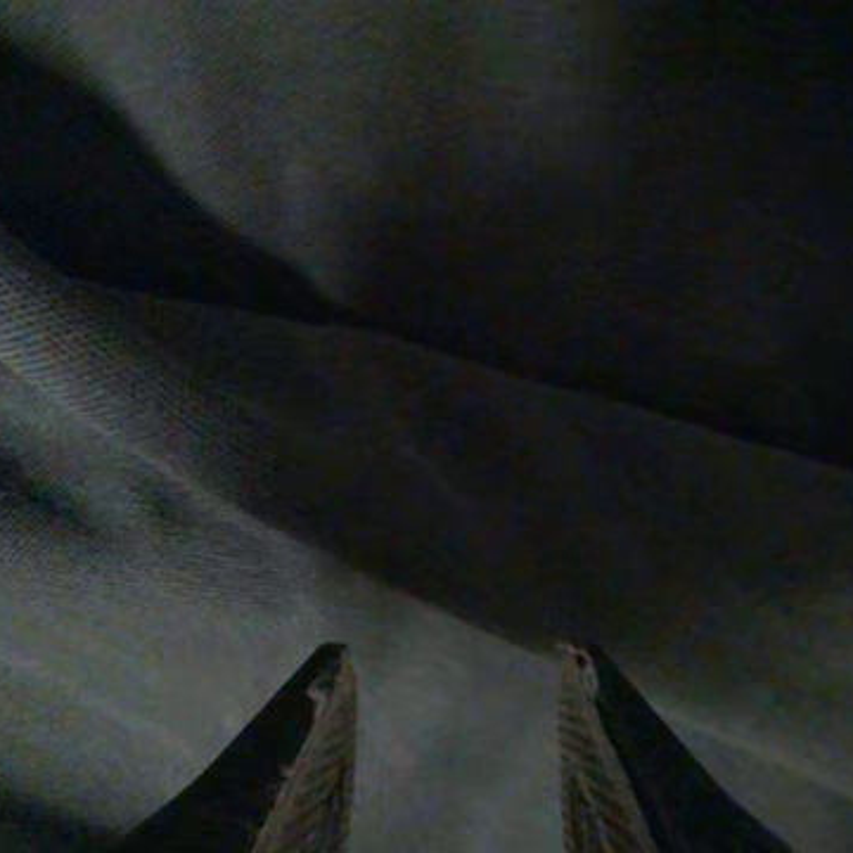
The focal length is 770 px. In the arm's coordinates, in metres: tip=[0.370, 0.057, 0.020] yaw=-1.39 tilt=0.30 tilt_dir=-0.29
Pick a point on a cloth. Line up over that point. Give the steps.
Cloth: at (437, 332)
Going straight down, the gripper lands at: (433, 606)
Gap right in the image ~ 0.000 m
Gap up in the image ~ 0.045 m
Image right, in the arm's axes = (cos(yaw), sin(yaw)) = (cos(-1.39), sin(-1.39)) = (0.180, -0.984)
Image up, in the arm's axes = (-sin(yaw), cos(yaw)) = (0.984, 0.180)
Move = gap right * image right + gap up * image up = 0.000 * (0.180, -0.984) + 0.045 * (0.984, 0.180) = (0.044, 0.008) m
Goal = tip + move = (0.370, 0.057) + (0.044, 0.008) = (0.414, 0.065) m
Distance to move = sqrt(0.044**2 + 0.008**2) = 0.045 m
Already lined up (within 0.02 m)? 0.045 >= 0.02, so no
